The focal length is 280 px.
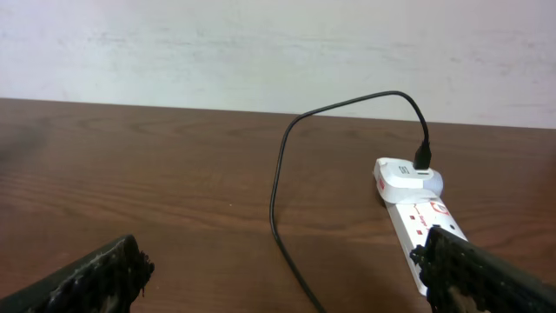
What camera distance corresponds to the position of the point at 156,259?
0.939ft

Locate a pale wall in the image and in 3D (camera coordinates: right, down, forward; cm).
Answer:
(260, 43), at (-3.0, -21.9, 55.6)

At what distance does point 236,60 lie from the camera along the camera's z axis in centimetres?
57.7

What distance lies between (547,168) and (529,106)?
21.1 centimetres

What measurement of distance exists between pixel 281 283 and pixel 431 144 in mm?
380

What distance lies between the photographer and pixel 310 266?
28.3cm

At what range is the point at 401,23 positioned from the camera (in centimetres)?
51.7

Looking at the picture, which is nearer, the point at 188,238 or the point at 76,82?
the point at 188,238

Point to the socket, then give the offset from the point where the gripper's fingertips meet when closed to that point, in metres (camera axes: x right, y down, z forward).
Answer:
(417, 216), offset (0.158, 0.034, 0.217)

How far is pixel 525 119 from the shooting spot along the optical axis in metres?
0.591

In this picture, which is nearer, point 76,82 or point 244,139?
point 244,139

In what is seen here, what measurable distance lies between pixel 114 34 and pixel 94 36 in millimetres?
43

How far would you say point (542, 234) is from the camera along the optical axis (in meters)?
0.322

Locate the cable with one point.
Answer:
(273,201)

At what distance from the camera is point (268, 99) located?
24.26 inches

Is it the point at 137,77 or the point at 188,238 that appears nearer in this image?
the point at 188,238

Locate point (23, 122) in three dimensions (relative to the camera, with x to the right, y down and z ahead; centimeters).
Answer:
(-50.3, -6.6, 55.9)

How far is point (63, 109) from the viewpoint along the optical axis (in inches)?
24.45

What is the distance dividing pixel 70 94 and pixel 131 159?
34.0cm

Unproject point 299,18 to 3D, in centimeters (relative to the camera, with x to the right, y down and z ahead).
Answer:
(4.5, -25.6, 52.7)
